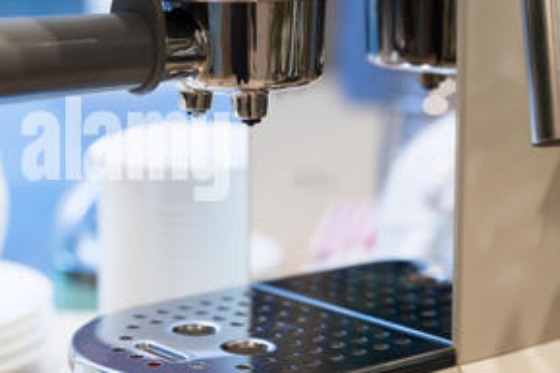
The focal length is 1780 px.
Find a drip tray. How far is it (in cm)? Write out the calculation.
Pixel: (271, 339)
Edge pixels: (74, 366), (448, 319)
Size in pixels = √((448 - 74)² + (366 - 319)²) = 377 px
Physical size ≈ 15.0 cm
Depth = focal length × physical size / size in pixels = 1780 × 15.0 / 377 = 70.8 cm
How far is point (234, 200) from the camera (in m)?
0.852
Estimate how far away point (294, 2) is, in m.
0.660
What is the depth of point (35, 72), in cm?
59.1
